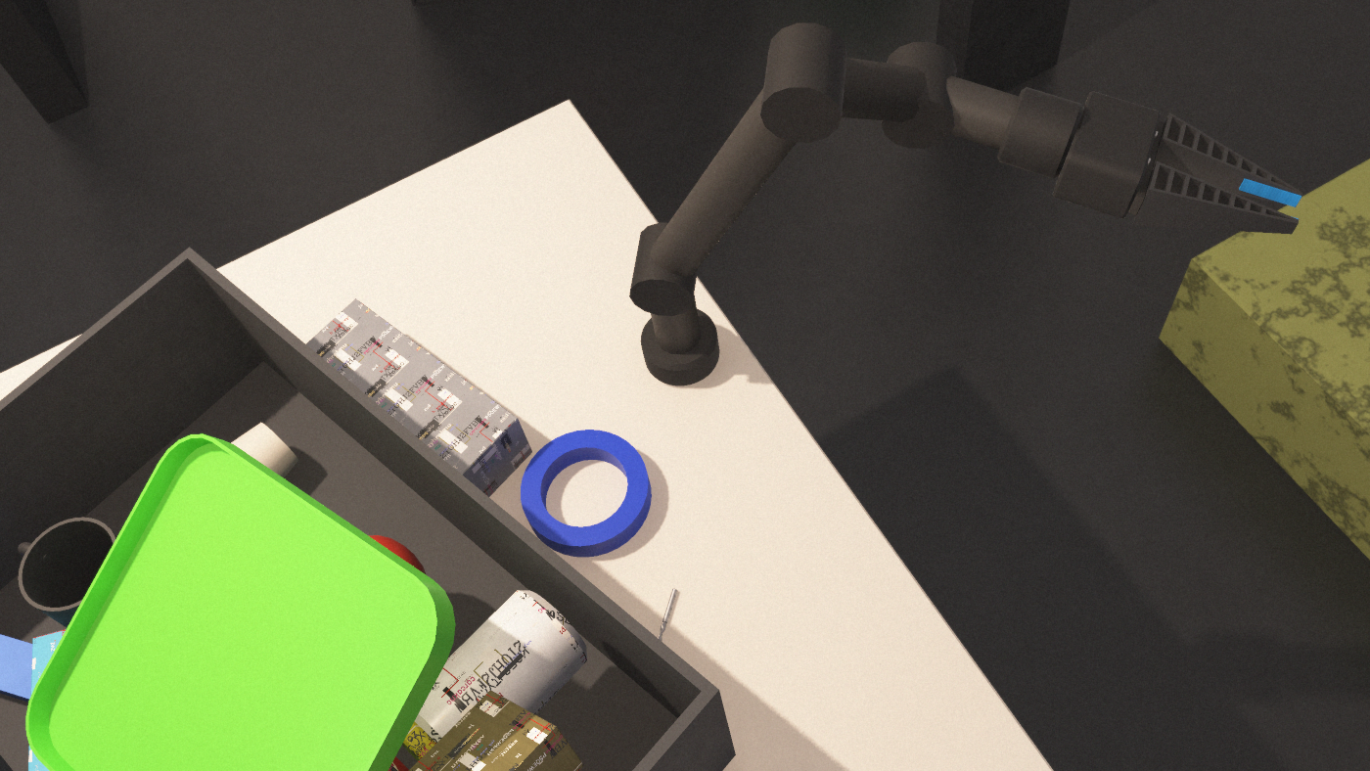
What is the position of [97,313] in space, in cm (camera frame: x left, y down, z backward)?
(112.1, -13.7, -238.8)

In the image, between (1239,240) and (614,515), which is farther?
(1239,240)

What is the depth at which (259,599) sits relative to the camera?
0.864 metres

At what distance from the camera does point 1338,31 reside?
243.8cm

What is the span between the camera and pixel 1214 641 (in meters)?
1.861

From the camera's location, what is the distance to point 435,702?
0.868m

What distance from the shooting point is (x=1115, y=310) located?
2.168 m

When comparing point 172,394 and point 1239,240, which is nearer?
point 172,394

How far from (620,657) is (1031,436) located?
4.136ft

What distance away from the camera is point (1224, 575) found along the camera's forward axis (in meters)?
1.910

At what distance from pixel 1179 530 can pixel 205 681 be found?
5.086ft

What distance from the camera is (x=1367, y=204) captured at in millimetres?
1947

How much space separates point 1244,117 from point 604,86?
1238 mm

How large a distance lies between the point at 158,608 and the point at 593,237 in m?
0.546

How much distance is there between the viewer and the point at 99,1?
2.850 m

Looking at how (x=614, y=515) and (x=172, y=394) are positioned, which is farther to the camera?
(x=172, y=394)

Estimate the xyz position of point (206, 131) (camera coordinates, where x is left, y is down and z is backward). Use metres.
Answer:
(0.995, -0.529, -2.606)

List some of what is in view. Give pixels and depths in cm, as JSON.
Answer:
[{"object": "jar", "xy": [503, 665], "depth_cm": 88.0}]
